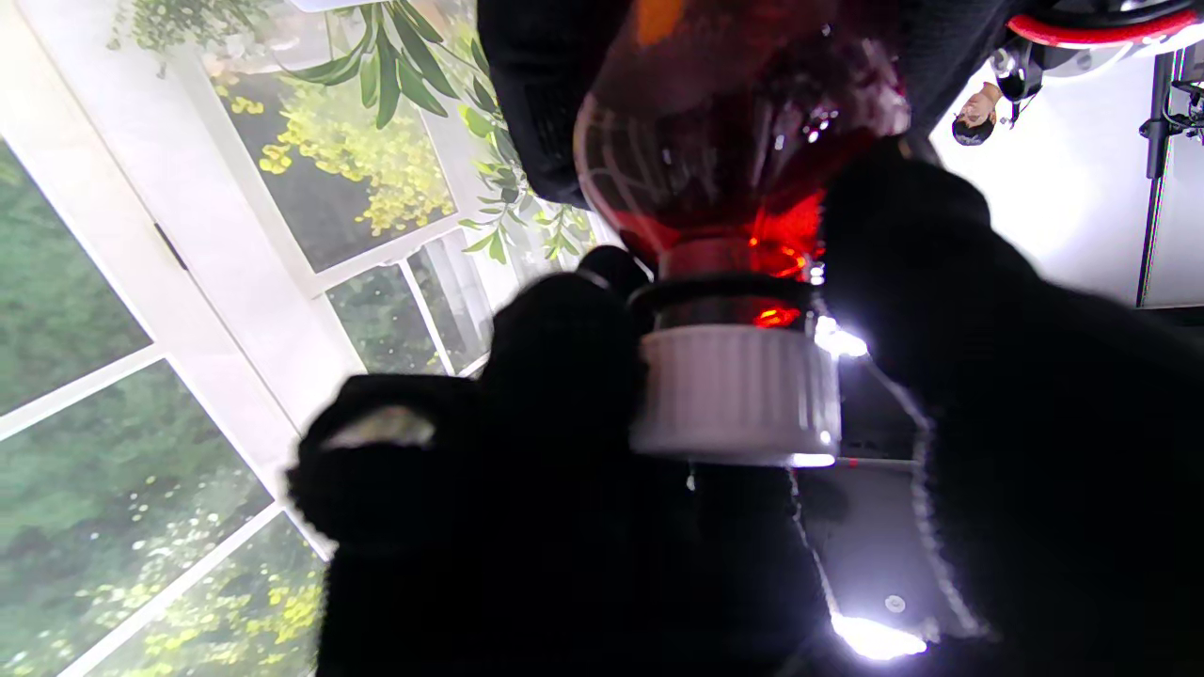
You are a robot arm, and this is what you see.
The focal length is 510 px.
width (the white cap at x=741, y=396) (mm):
18
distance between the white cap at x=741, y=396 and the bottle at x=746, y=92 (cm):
4.7
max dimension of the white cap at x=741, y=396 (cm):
2.6
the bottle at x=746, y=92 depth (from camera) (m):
0.079
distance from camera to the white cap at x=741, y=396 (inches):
2.6
